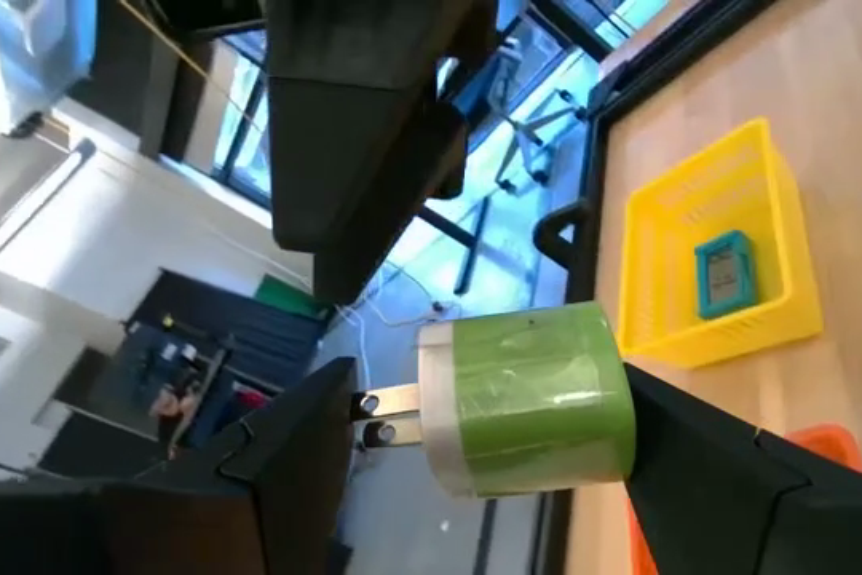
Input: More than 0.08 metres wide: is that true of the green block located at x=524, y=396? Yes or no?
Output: No
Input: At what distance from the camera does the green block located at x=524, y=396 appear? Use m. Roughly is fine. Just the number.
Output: 0.08
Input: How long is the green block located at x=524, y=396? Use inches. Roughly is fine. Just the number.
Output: 2
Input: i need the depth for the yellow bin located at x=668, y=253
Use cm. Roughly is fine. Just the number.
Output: 41
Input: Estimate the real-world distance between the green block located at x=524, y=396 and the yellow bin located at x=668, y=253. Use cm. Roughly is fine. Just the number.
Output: 37
